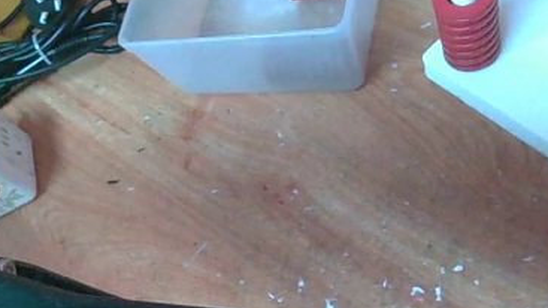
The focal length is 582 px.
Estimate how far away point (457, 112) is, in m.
0.327
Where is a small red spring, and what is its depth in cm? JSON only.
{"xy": [466, 19], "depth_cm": 27.5}
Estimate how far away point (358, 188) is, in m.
0.335
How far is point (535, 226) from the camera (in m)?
0.289
